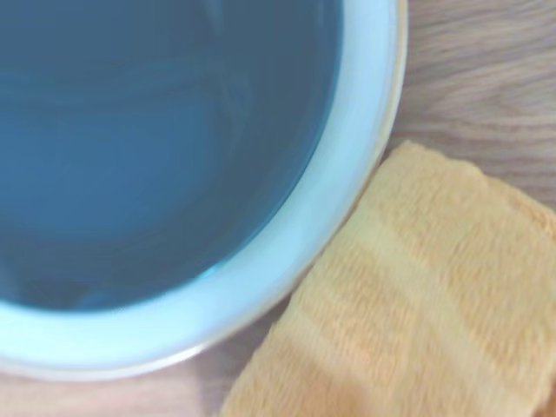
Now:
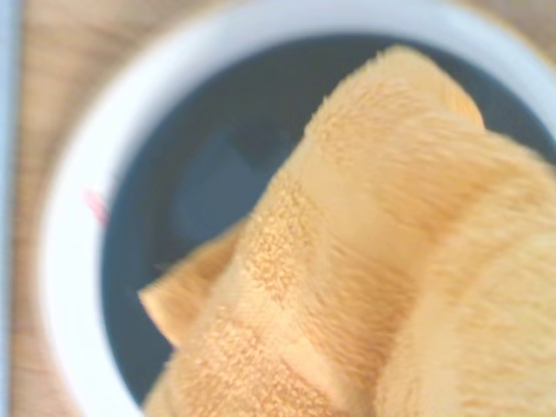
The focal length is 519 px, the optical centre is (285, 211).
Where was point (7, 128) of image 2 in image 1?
out of view
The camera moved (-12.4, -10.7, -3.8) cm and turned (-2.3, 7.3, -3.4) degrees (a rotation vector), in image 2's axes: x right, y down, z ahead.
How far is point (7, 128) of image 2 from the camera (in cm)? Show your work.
In image 1: out of view, so can't triangulate
Estimated depth ~ 23.1 cm
